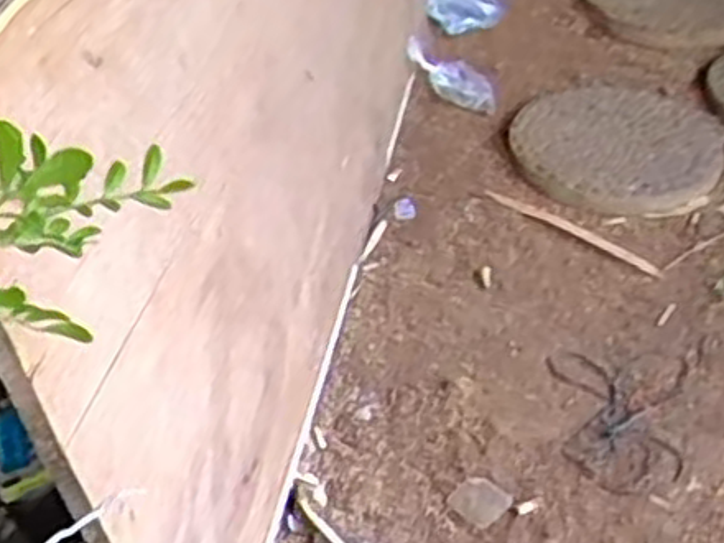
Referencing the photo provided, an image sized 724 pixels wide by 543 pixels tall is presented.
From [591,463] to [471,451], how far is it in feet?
0.413

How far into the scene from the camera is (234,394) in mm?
889

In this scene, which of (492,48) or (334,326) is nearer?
(334,326)

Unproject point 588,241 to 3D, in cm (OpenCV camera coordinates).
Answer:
(28.4, -3.8, 128.1)

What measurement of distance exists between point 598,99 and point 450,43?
0.930 ft

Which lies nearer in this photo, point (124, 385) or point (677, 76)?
point (124, 385)

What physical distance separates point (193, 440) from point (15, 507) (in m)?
0.177

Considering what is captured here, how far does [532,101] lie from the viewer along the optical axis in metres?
1.483

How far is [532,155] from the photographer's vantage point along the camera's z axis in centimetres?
140.1

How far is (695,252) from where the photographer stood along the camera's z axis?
125.9 cm

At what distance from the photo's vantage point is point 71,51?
61.7 cm

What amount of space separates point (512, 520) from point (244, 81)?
1.672 feet

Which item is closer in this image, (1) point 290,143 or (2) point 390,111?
(1) point 290,143

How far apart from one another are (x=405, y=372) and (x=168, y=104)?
530 mm

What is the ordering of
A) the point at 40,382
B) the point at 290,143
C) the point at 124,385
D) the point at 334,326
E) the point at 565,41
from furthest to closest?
the point at 565,41 > the point at 334,326 > the point at 290,143 > the point at 124,385 > the point at 40,382

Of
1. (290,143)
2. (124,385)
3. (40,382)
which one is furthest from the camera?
(290,143)

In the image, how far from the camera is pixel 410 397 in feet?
3.761

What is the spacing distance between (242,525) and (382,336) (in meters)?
0.359

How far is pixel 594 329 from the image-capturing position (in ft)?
3.942

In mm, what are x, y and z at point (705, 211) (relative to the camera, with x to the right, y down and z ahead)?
(440, -77, 1306)

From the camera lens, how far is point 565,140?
1405mm

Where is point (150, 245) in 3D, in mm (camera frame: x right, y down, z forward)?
(-151, -18, 731)

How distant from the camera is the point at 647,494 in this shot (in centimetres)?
103.4
